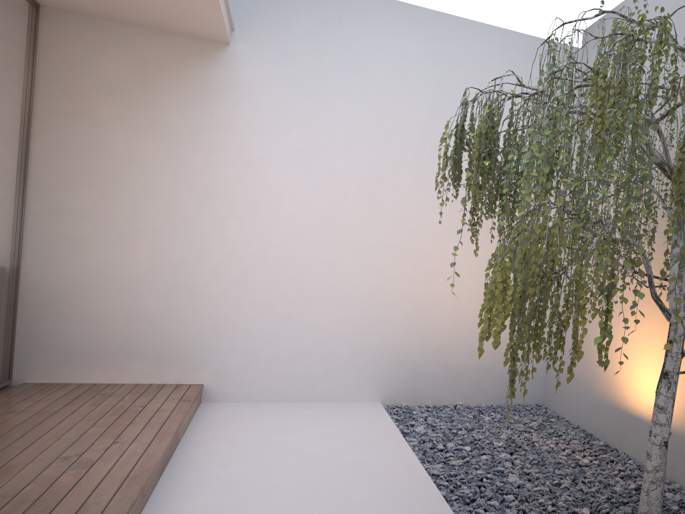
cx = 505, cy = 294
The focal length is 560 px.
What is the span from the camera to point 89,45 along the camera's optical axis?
373cm

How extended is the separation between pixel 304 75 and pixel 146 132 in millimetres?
1143

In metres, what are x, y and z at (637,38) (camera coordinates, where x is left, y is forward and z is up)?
(-0.49, 2.10, 0.96)

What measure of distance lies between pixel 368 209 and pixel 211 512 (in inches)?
103

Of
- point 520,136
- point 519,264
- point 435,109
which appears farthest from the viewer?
point 435,109

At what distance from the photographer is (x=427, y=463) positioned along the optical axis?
11.1 ft

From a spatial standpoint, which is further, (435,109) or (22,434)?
(435,109)

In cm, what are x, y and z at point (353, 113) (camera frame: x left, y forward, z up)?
(117, 437, 141)

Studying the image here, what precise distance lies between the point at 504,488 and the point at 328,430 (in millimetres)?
1362

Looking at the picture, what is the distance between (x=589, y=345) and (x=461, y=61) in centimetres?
257

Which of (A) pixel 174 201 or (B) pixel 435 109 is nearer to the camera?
(A) pixel 174 201

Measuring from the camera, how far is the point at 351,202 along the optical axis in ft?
14.5

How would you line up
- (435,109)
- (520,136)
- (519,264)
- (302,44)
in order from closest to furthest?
(519,264) < (520,136) < (302,44) < (435,109)

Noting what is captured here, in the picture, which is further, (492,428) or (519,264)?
(492,428)

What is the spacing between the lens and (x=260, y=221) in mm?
4191

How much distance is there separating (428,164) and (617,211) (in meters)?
2.76

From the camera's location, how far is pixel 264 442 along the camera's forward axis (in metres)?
3.39

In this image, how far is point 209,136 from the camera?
403 cm

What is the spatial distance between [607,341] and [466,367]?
3.12 meters

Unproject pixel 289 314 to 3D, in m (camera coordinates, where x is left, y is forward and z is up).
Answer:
(1.61, 4.31, -0.15)

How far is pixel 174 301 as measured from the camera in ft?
13.2

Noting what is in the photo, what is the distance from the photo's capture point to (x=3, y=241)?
346 centimetres

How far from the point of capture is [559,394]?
4.86 metres
